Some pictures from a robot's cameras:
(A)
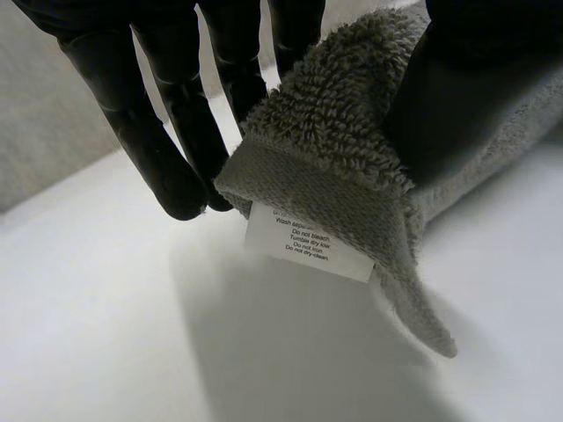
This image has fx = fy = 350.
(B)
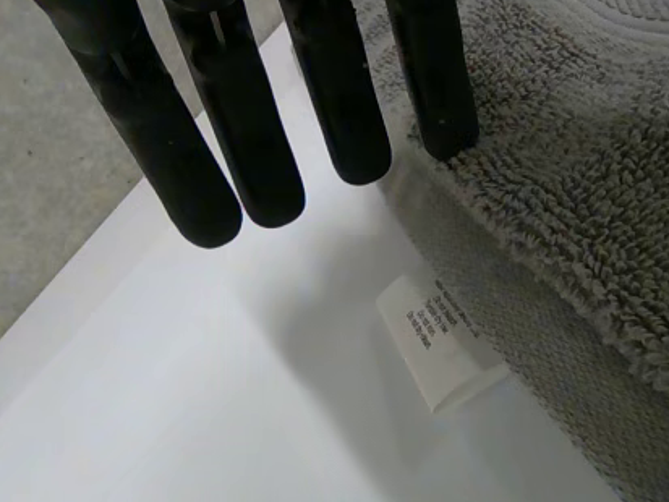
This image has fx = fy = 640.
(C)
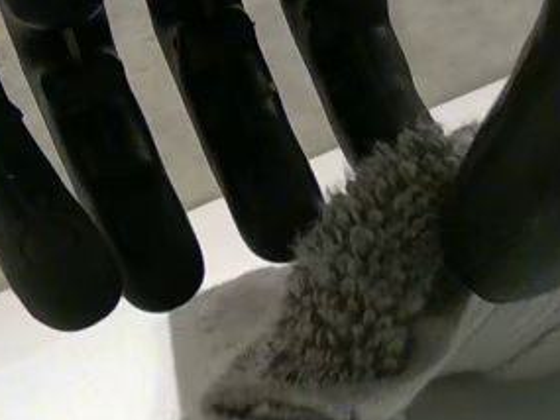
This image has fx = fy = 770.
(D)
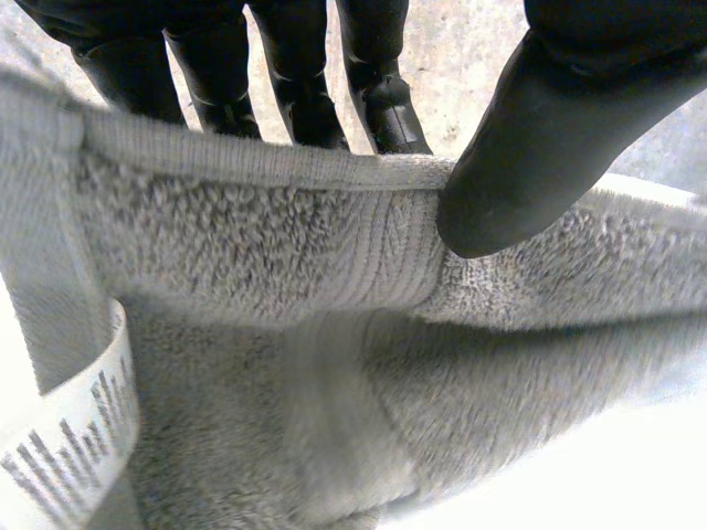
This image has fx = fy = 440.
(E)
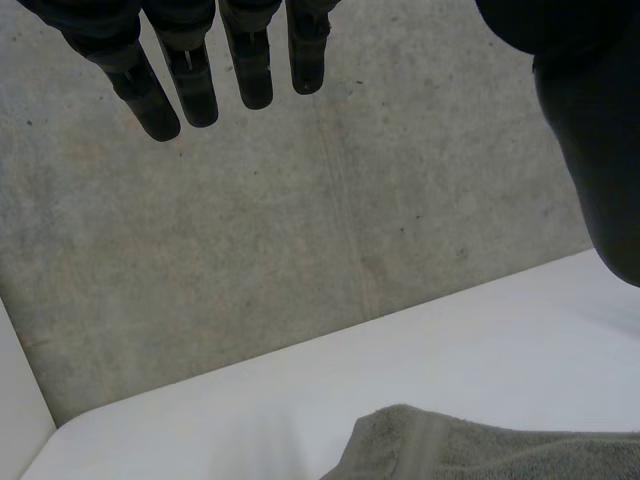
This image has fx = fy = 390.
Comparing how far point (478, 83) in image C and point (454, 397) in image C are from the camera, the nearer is point (454, 397) in image C.
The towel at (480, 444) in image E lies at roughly 35.9 centimetres from the camera.
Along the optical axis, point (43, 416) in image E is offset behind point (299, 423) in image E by 12.0 centimetres.
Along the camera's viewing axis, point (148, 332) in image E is 66.7 centimetres out.
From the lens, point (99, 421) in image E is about 62.4 centimetres away.
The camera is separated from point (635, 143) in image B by 12.2 centimetres.
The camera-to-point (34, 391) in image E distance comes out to 61.4 centimetres.
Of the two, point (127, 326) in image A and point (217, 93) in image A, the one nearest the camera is point (127, 326) in image A.
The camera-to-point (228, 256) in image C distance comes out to 55.3 centimetres.
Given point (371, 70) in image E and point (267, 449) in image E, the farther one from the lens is point (371, 70) in image E.
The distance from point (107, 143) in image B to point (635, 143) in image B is 43.5 centimetres.
